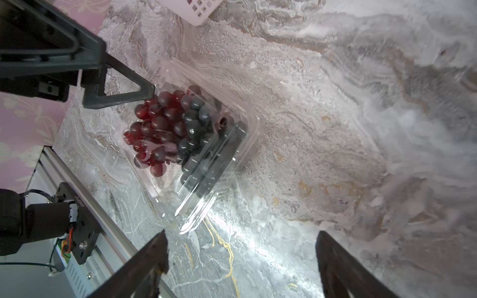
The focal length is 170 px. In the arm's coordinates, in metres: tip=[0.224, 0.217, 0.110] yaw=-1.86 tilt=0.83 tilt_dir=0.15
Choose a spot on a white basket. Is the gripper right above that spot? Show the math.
White basket: pixel (194, 10)
Going straight down, the gripper lands at: (278, 219)
Error right in the image ≈ -0.104 m
Error up in the image ≈ 0.280 m
Image right, in the arm's axes = (cos(yaw), sin(yaw)) = (cos(-1.86), sin(-1.86)) = (-0.285, -0.958)
Image up, in the arm's axes = (-sin(yaw), cos(yaw)) = (0.958, -0.285)
Move = error right × image right + error up × image up = -0.104 × (-0.285, -0.958) + 0.280 × (0.958, -0.285) = (0.298, 0.020) m
Target = tip + move = (0.224, 0.217) + (0.298, 0.020) = (0.522, 0.237) m
Length of the move = √(0.298² + 0.020²) = 0.299 m
Lined up (within 0.02 m)? 0.299 ≥ 0.02, so no
